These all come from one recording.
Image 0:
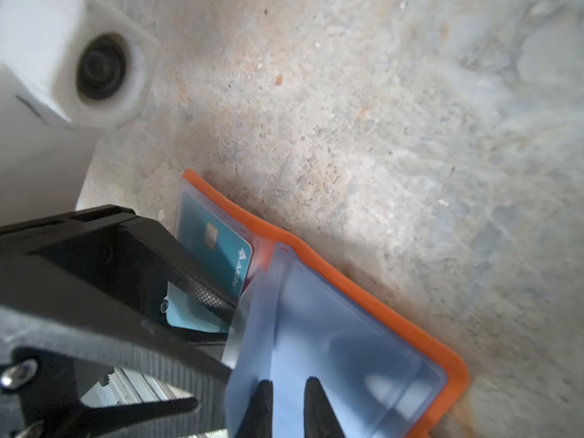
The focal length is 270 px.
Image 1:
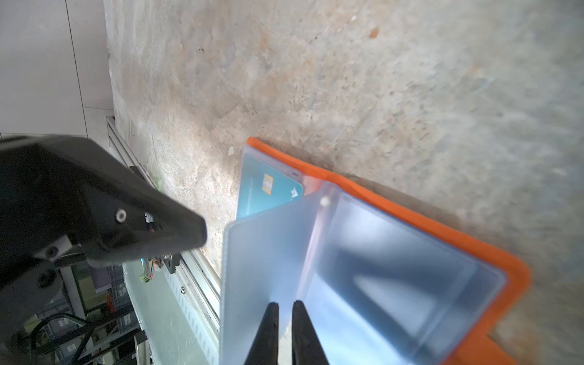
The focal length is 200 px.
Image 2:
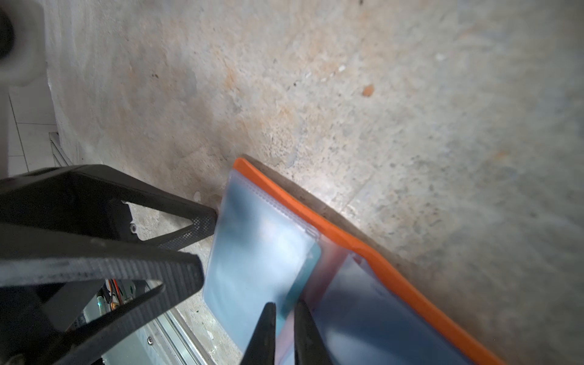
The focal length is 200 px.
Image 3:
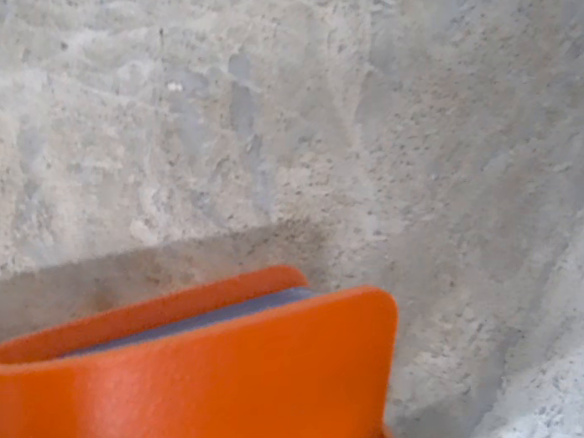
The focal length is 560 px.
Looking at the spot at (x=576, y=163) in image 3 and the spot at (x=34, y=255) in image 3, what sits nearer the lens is the spot at (x=34, y=255) in image 3.
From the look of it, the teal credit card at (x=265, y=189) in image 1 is 13.3 cm from the camera.
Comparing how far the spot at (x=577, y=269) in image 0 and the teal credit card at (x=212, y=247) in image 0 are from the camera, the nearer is the spot at (x=577, y=269) in image 0.
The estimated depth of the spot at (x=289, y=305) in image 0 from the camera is 10.8 cm.
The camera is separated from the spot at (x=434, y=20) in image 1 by 7.1 cm.
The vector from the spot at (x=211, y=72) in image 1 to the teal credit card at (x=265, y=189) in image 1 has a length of 10.9 cm.
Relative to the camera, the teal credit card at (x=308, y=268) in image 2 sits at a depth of 8.5 cm.
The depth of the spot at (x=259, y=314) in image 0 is 11.0 cm.
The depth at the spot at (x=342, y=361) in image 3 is 10.4 cm.
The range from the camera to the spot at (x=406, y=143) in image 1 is 8.3 cm.
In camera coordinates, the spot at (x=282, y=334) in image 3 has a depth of 9.4 cm.
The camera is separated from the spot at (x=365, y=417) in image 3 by 11.1 cm.
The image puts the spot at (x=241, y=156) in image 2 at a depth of 10.9 cm.
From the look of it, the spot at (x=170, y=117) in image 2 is 14.1 cm from the camera.
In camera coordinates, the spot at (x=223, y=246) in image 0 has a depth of 12.3 cm.
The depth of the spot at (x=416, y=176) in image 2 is 6.5 cm.
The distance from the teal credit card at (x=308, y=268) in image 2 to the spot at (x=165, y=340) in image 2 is 23.3 cm.
